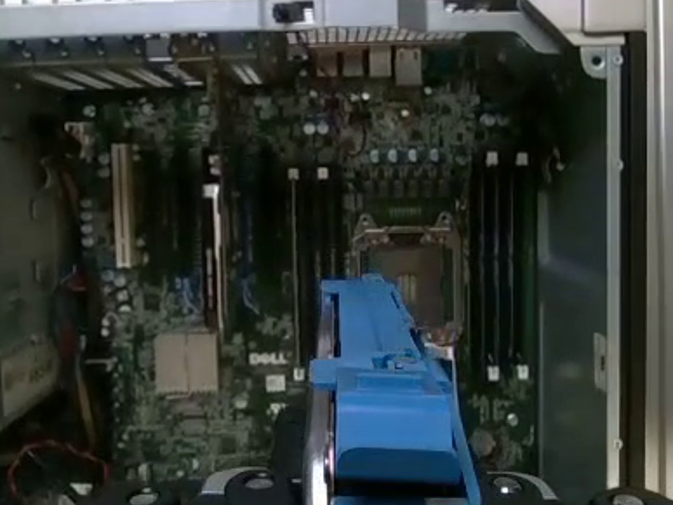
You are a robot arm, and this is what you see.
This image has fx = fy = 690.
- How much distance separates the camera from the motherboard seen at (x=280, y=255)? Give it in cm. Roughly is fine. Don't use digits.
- Forty-nine centimetres.
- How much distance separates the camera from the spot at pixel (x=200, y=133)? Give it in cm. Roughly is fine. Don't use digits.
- Forty-nine centimetres.
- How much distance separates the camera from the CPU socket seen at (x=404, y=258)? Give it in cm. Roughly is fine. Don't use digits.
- Fifty centimetres.
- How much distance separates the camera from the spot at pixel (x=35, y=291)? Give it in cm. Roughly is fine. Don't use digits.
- Forty-three centimetres.
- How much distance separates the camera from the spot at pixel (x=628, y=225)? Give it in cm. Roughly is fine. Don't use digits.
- Thirty-six centimetres.
